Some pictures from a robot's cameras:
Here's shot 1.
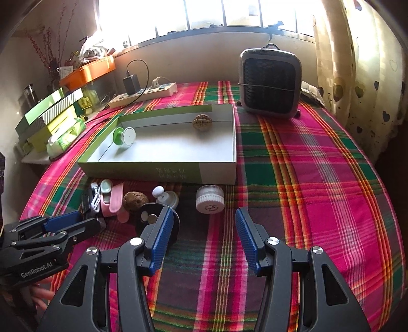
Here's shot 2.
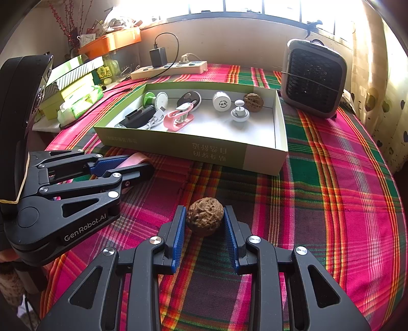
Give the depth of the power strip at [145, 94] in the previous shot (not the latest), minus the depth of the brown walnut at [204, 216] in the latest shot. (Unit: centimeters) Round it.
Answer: 33
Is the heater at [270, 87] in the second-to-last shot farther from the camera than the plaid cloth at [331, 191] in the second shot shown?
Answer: yes
